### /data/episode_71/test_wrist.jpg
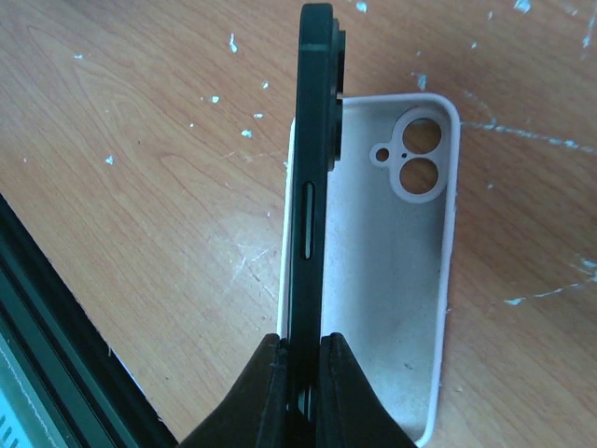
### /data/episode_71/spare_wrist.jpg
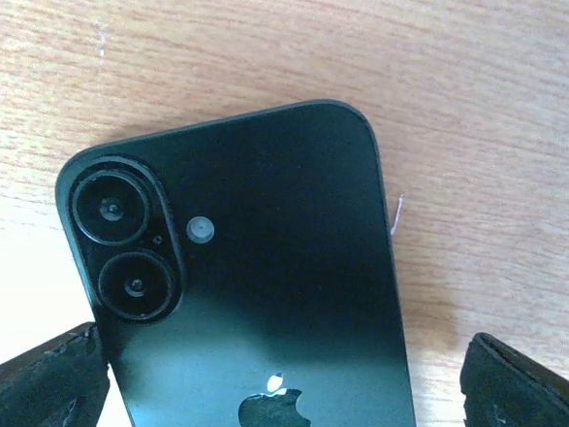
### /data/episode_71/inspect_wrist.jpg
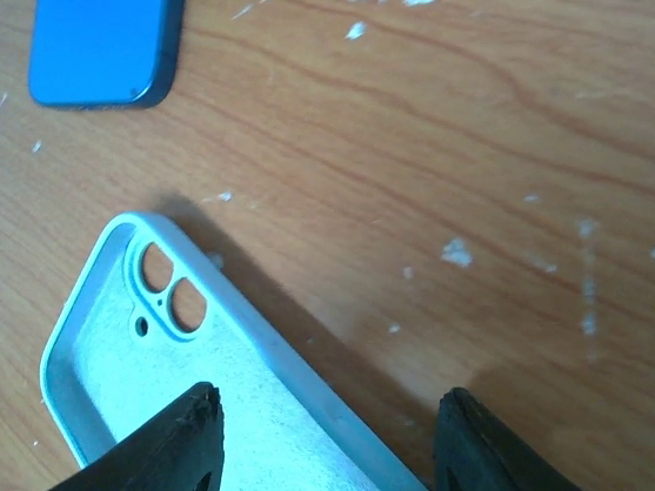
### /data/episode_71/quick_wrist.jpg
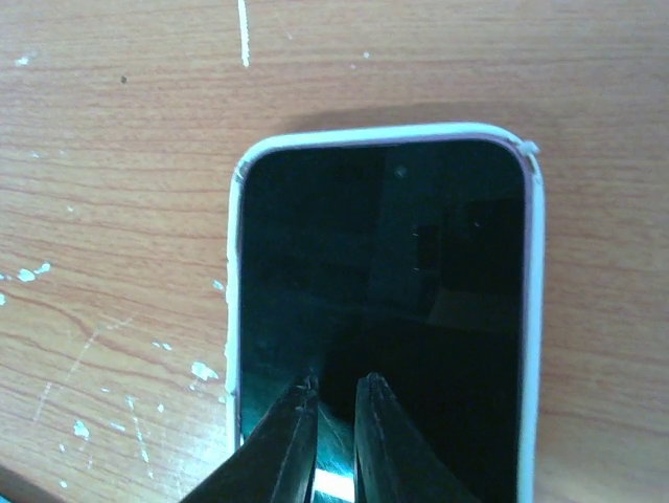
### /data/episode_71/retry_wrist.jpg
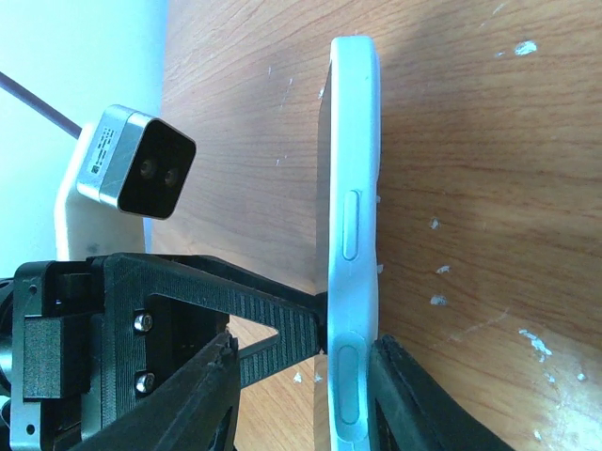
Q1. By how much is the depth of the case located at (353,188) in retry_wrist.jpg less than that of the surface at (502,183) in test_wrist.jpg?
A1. 2.3 inches

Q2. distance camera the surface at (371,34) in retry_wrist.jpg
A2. roughly 6.3 inches

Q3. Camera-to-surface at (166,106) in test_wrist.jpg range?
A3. roughly 8.7 inches

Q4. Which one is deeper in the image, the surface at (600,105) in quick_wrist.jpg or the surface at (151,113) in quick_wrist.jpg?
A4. the surface at (151,113) in quick_wrist.jpg

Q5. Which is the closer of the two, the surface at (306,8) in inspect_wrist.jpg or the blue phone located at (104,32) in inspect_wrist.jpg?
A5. the surface at (306,8) in inspect_wrist.jpg

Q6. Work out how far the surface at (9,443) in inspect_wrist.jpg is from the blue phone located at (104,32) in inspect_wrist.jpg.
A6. roughly 6.3 inches

